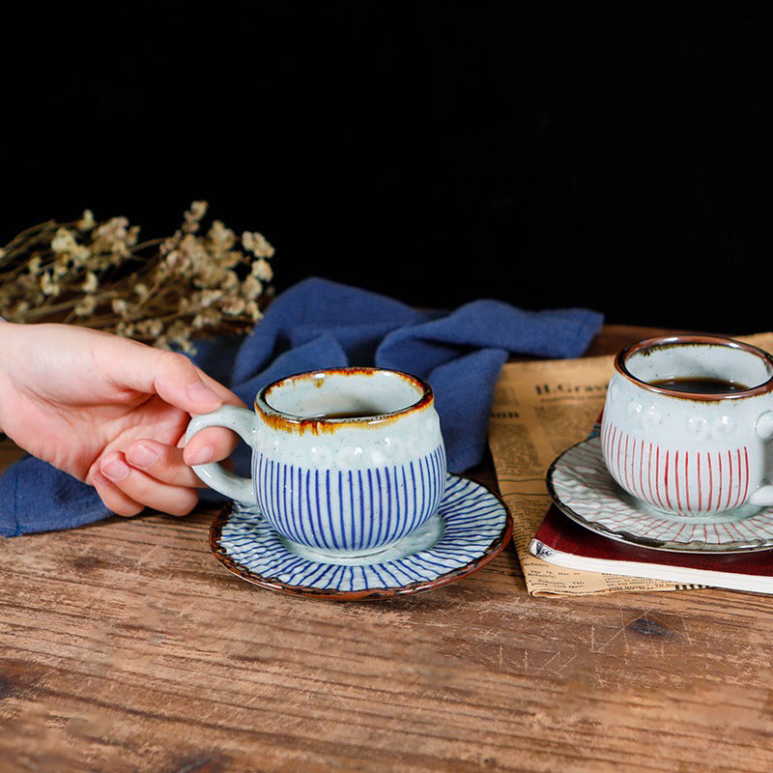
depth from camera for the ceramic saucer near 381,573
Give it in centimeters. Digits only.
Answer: 72.6
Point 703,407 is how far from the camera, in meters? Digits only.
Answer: 0.733
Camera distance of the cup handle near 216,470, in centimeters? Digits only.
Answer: 78.0
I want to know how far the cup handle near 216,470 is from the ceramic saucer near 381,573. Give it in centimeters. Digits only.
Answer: 11.0
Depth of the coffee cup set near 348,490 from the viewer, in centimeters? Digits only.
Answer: 71.8
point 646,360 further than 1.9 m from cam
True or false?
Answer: false
